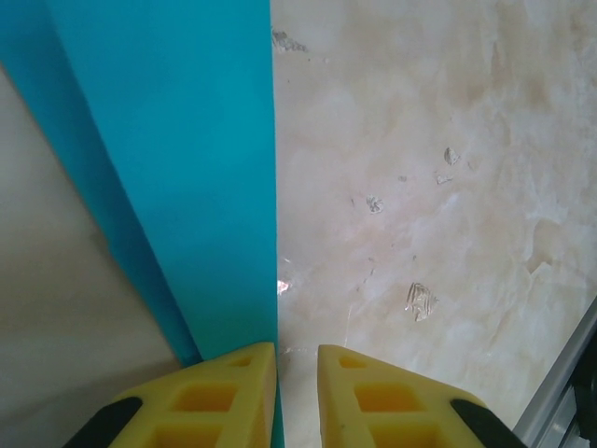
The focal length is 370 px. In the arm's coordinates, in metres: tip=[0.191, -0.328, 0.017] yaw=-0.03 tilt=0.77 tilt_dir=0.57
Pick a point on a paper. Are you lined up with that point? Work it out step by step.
Paper: pixel (178, 168)
Spot straight below the gripper: (282, 354)
Offset right in the picture ≈ -0.028 m
Offset up in the picture ≈ 0.047 m
Picture right, in the arm's axes = (cos(yaw), sin(yaw)) = (cos(-0.03), sin(-0.03)) = (1.000, -0.030)
Picture up, in the arm's axes = (-sin(yaw), cos(yaw)) = (0.030, 1.000)
Move = offset right × picture right + offset up × picture up = -0.028 × (1.000, -0.030) + 0.047 × (0.030, 1.000) = (-0.027, 0.048) m
New position = tip + move = (0.191, -0.328) + (-0.027, 0.048) = (0.164, -0.280) m
Length of the move = √((-0.027)² + 0.048²) = 0.055 m
Lined up (within 0.02 m)? 0.055 ≥ 0.02, so no
